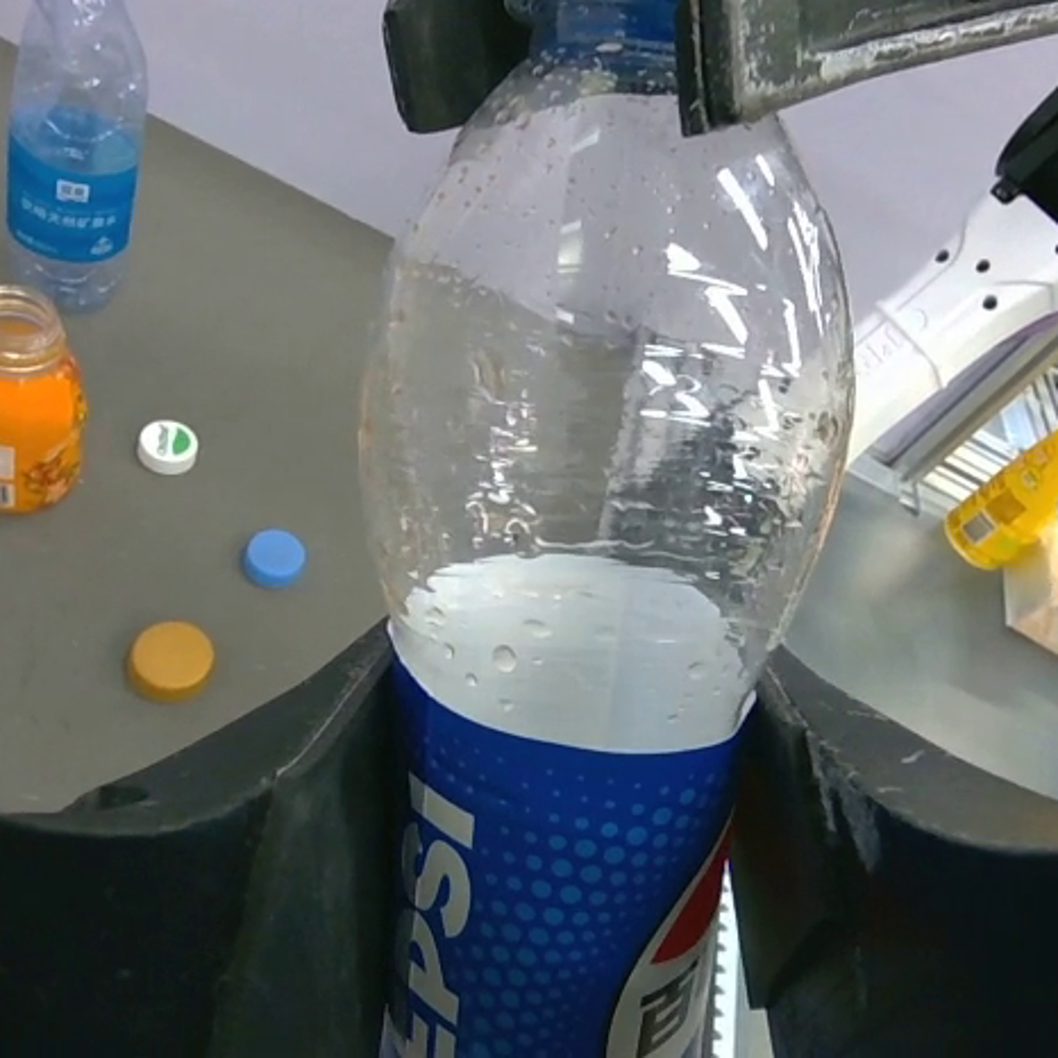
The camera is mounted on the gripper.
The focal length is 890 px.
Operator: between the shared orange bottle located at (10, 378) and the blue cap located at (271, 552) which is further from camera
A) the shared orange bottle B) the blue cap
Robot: B)
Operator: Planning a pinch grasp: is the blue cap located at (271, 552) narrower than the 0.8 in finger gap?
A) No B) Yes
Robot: A)
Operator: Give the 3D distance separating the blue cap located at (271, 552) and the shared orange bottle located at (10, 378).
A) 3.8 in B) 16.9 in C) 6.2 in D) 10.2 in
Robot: C)
